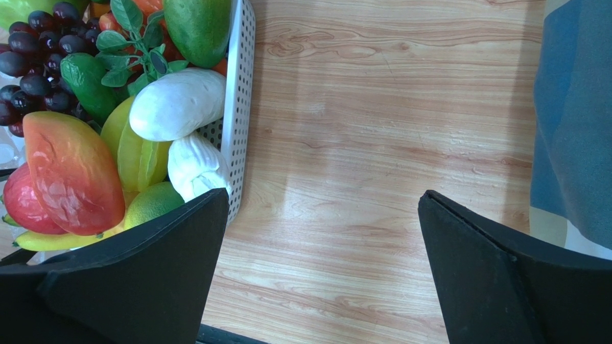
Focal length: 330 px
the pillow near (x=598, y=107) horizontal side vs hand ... right
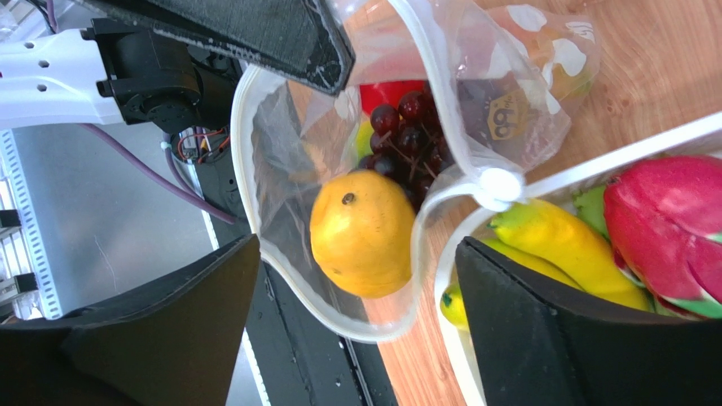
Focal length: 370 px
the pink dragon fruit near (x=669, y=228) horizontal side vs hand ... right
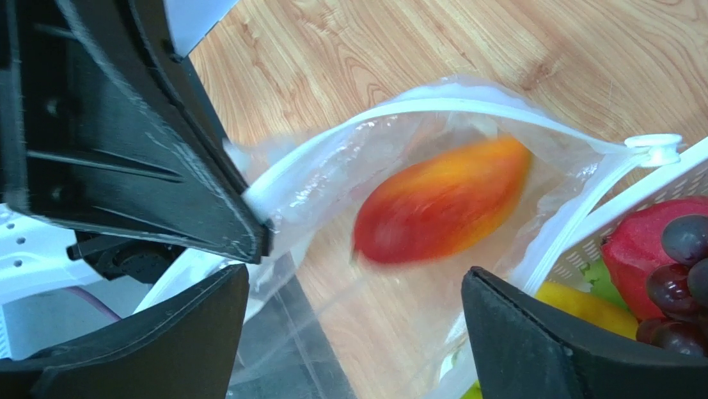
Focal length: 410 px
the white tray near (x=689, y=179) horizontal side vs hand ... right
